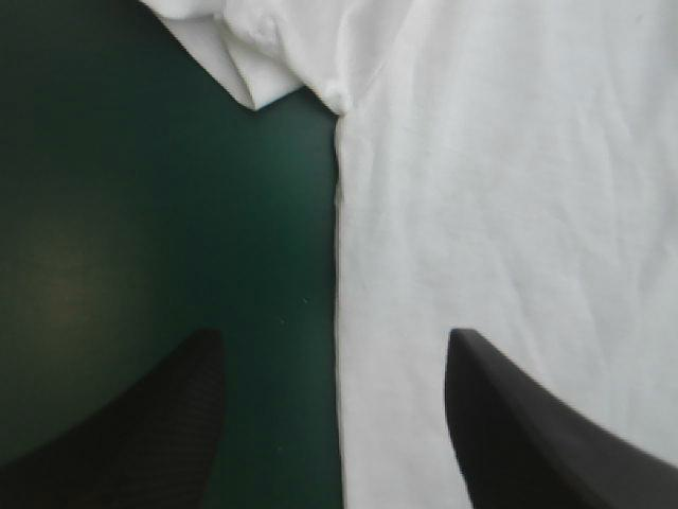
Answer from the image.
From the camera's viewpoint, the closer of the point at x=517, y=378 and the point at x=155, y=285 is the point at x=517, y=378.
